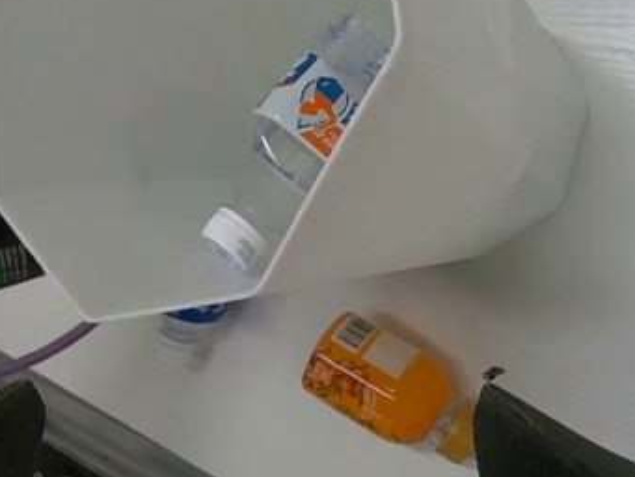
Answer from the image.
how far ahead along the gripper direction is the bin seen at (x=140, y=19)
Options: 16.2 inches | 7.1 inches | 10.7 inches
10.7 inches
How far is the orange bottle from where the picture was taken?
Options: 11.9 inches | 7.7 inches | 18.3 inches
18.3 inches
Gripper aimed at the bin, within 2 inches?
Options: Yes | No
No
